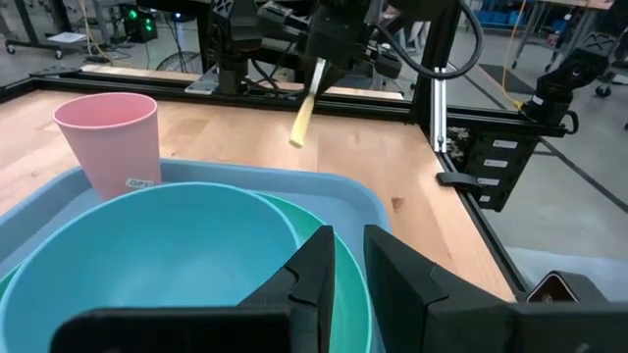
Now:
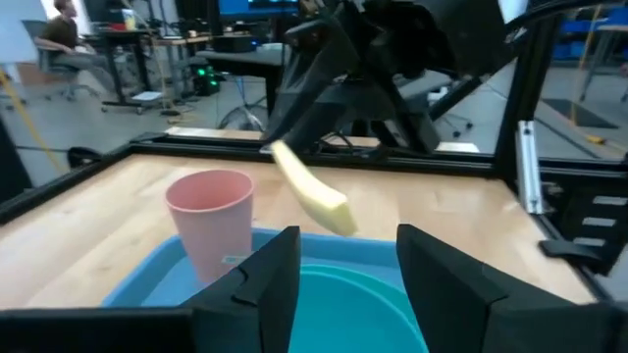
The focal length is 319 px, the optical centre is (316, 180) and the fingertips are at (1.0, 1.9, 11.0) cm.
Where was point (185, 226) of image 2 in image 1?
[79, 145]
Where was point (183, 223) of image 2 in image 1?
[75, 141]
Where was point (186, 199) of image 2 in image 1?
[79, 117]
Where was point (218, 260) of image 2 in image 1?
[121, 182]
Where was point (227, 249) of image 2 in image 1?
[131, 172]
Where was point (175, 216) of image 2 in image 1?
[65, 133]
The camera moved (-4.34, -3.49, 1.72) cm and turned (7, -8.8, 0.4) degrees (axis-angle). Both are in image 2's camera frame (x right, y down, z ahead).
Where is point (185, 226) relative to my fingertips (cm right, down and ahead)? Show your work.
Same point in image 1: (79, 145)
Lens distortion: small
Without the rotation = (79, 145) rotated by (-7, 8.8, -0.4) degrees = (149, 187)
Parallax in y = 187 - 226 = -39 px
Pixels from centre = 187 - 180 = 7 px
Depth = (focal length · move down - pixels from centre · move ahead) / parallax = (319 · (-3.49) - 7 · 1.72) / (-39) = (-1113.31 - 12.04) / (-39) = -1125.35 / (-39) = 28.9 cm
Right of the camera = (x - centre x) · depth / focal length = (185 - 316) · 28.9 / 319 = -11.9 cm
Down from the camera = (y - centre y) · depth / focal length = (226 - 180) · 28.9 / 319 = 4.2 cm
From the fingertips = (right, down, depth) - fingertips = (-11.9, 4.2, 28.9) - (1.0, 1.9, 11.0) = (-12.9, 2.3, 17.9) cm
If I closed now, would that point be between the fingertips? no
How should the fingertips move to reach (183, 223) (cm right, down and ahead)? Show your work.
Same point in image 1: (75, 141)
Lens distortion: small
Without the rotation = (75, 141) rotated by (-7, 8.8, -0.4) degrees = (146, 183)
Parallax in y = 183 - 223 = -40 px
Pixels from centre = 183 - 180 = 3 px
Depth = (focal length · move down - pixels from centre · move ahead) / parallax = (319 · (-3.49) - 3 · 1.72) / (-40) = (-1113.31 - 5.16) / (-40) = -1118.47 / (-40) = 28.0 cm
Right of the camera = (x - centre x) · depth / focal length = (183 - 316) · 28.0 / 319 = -11.7 cm
Down from the camera = (y - centre y) · depth / focal length = (223 - 180) · 28.0 / 319 = 3.8 cm
From the fingertips = (right, down, depth) - fingertips = (-11.7, 3.8, 28.0) - (1.0, 1.9, 11.0) = (-12.7, 1.9, 17.0) cm
If I closed now, would that point be between the fingertips? no
